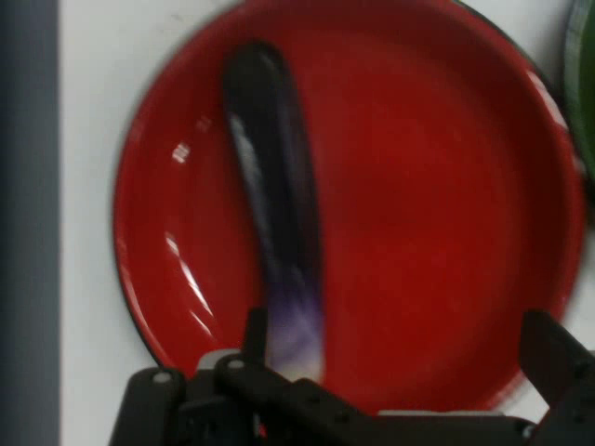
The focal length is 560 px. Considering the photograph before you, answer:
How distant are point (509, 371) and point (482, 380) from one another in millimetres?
14

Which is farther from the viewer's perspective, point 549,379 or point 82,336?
point 82,336

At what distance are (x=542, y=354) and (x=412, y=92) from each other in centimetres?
17.9

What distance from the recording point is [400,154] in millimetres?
299

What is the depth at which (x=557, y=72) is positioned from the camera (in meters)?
0.285

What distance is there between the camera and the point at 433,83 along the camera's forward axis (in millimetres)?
296

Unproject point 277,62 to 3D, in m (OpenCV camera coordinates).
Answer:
(-0.010, -0.081, 0.286)

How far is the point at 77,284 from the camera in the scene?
336 millimetres

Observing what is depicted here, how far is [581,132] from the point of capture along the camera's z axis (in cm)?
26.6

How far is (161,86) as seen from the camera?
0.303 metres

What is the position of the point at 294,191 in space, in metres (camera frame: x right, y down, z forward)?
(-0.002, -0.015, 0.282)

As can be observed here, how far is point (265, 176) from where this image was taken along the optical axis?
0.933ft

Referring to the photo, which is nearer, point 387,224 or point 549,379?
point 549,379

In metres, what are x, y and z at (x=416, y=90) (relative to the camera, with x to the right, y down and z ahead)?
(0.062, -0.070, 0.298)

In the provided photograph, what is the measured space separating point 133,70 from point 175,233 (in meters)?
0.102

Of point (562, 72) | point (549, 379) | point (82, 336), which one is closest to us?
point (549, 379)

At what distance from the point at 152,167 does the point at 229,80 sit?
6.8 centimetres

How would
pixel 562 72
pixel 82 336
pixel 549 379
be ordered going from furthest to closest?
1. pixel 82 336
2. pixel 562 72
3. pixel 549 379

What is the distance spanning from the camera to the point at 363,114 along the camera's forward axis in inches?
11.96

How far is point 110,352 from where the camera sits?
12.98 inches

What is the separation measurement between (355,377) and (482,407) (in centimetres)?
6.4

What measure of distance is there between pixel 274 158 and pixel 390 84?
7.6cm

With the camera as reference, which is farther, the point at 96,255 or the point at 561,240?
the point at 96,255
